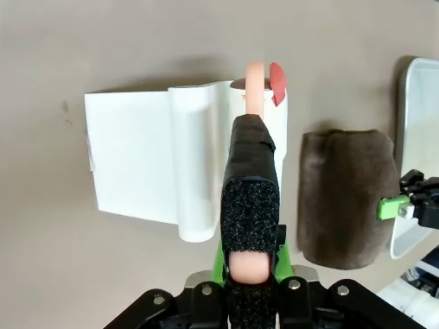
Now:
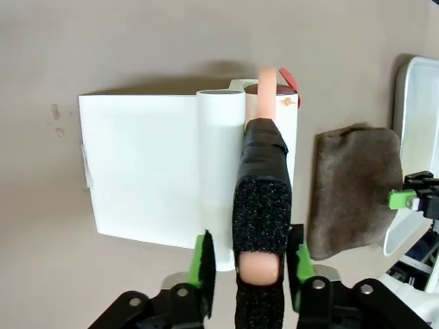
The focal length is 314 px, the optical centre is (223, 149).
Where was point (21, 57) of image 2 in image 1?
[37, 63]
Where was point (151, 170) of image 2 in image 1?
[139, 154]
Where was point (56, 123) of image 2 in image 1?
[66, 116]
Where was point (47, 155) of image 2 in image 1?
[58, 142]
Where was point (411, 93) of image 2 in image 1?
[417, 95]
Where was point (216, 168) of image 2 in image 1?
[183, 150]
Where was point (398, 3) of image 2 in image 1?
[399, 6]
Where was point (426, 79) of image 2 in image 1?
[435, 81]
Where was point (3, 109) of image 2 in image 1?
[23, 104]
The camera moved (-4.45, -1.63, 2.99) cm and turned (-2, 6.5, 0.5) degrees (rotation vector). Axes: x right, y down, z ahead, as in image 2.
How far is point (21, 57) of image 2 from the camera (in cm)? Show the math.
Match in image 1: (37, 63)
Lens distortion: too large to triangulate
Depth by eye ~ 16.4 cm
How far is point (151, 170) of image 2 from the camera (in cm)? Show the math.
Match in image 1: (139, 154)
Lens distortion: small
Corrected for the turn = (139, 154) rotated by (2, -6.5, -0.5) degrees = (99, 144)
Shift in x = 99 - 151 = -52 px
Pixels from centre = 99 - 223 = -124 px
Depth = (focal length * move right - pixels from centre * move ahead) / shift = (314 * (-4.45) - (-124) * 2.99) / (-52) = (-1397.3 - (-370.76)) / (-52) = -1026.54 / (-52) = 19.7 cm
